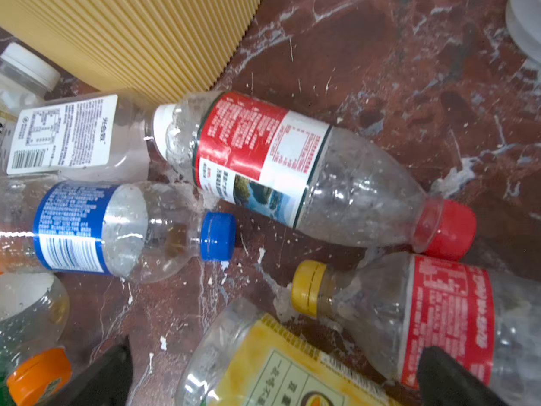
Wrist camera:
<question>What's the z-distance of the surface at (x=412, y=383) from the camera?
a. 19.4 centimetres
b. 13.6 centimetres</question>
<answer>b.</answer>
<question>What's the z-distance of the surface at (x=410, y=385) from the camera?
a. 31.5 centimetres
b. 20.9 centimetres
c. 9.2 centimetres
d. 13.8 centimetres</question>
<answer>d.</answer>
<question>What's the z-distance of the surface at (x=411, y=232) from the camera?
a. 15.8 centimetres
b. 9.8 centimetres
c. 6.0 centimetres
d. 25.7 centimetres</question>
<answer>a.</answer>
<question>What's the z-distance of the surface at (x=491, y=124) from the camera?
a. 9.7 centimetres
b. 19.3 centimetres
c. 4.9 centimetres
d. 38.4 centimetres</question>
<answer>b.</answer>
